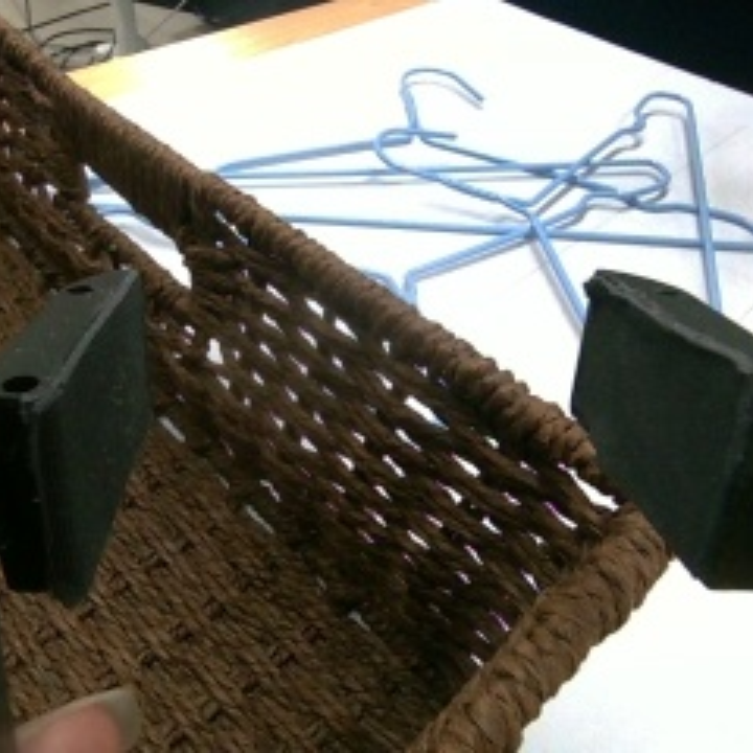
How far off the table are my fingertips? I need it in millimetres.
143 mm
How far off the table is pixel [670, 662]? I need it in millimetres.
0 mm
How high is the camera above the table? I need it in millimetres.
218 mm
